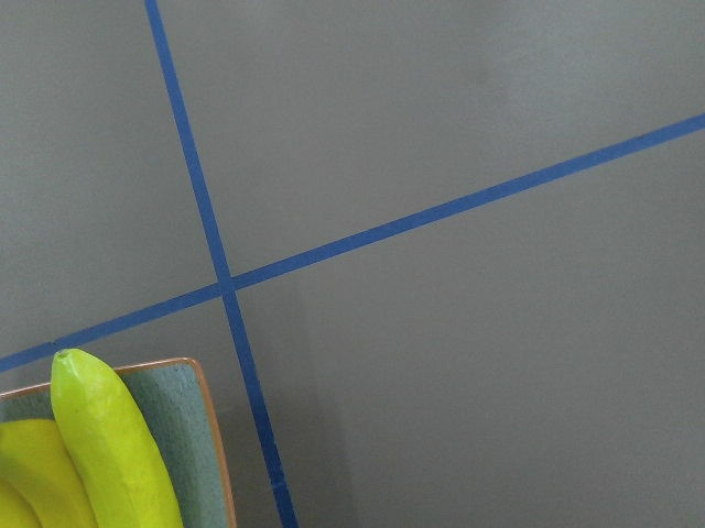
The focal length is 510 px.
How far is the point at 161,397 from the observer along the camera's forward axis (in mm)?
300

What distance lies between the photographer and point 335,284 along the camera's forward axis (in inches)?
14.09

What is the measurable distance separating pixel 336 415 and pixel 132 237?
20.1 cm

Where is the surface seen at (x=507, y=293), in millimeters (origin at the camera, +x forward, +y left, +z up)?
(343, -104, -18)

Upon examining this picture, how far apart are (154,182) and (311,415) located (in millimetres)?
211

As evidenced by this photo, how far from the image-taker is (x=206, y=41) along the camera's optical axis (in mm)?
411

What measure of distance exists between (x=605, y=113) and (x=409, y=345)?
0.214m

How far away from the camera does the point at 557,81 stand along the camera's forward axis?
369 millimetres

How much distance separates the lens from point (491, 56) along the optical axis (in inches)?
14.93

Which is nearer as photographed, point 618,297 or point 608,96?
point 618,297

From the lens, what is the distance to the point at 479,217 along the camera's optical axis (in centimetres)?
35.6

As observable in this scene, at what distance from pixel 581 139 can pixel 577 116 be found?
18 mm

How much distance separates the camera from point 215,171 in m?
0.386

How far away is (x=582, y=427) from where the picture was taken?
0.321m

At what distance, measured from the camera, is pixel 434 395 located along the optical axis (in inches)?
13.20

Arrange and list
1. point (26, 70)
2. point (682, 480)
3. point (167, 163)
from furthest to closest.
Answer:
point (26, 70)
point (167, 163)
point (682, 480)

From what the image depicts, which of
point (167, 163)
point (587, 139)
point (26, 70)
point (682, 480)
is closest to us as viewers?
point (682, 480)

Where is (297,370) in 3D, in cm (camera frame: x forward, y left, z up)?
(34.9, 3.7, -7.1)

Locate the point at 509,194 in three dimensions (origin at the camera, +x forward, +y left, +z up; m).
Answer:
(0.356, -0.109, 0.050)

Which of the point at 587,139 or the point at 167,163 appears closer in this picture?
the point at 587,139

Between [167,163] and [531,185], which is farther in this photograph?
[167,163]

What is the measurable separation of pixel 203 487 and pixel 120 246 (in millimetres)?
191

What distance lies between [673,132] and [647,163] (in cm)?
3.0
